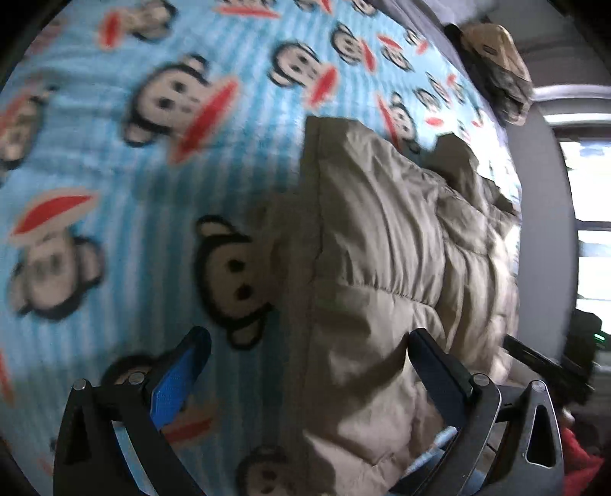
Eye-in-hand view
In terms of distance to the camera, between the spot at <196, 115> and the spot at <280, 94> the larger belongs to the spot at <280, 94>.
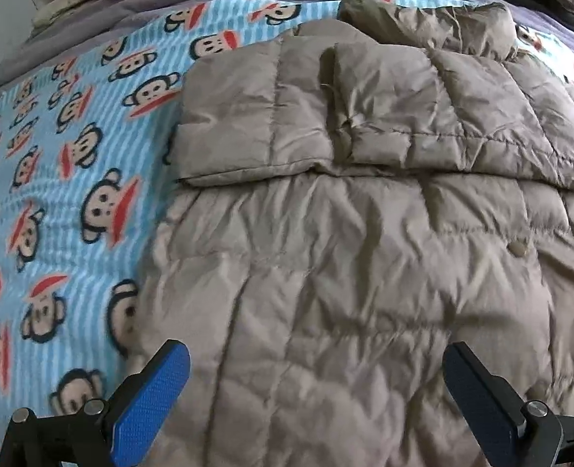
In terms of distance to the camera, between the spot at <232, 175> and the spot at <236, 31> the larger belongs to the spot at <236, 31>.
